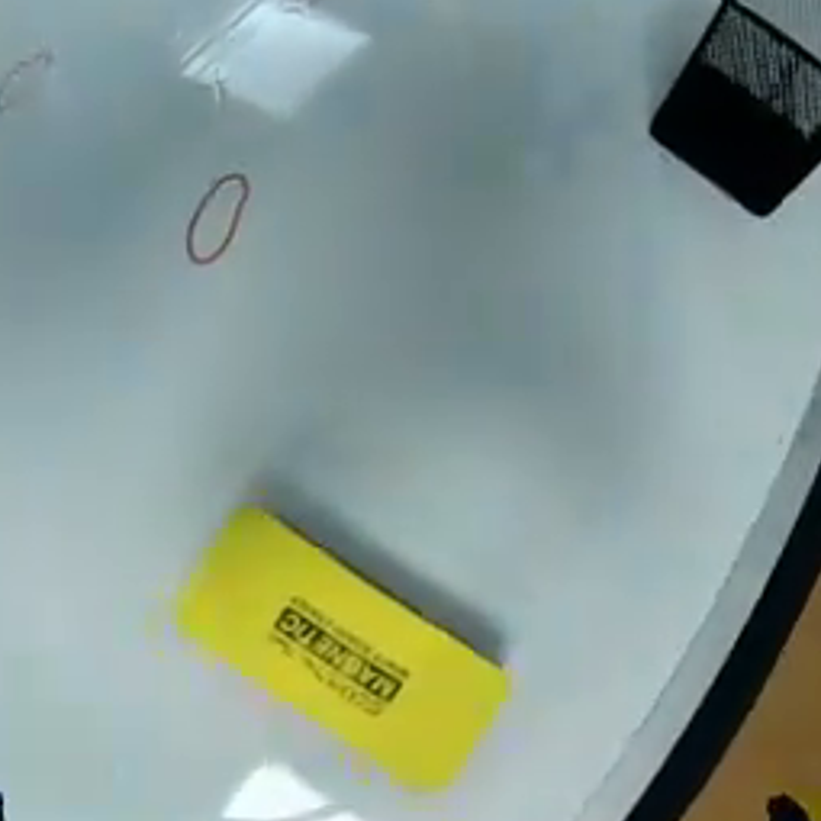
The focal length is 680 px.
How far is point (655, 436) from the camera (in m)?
0.25
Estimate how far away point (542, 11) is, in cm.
27.7
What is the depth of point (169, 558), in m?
0.24
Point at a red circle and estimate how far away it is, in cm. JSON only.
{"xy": [223, 181], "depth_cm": 26.1}
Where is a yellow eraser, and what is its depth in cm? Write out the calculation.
Location: (275, 606)
Edge pixels: (204, 562), (475, 742)
Span in the image = √((475 - 204)² + (742 - 562)²) = 325 px
Physical span ≈ 10.7 cm
Distance from the camera = focal length × physical span / span in the image = 680 × 10.7 / 325 = 22.4 cm
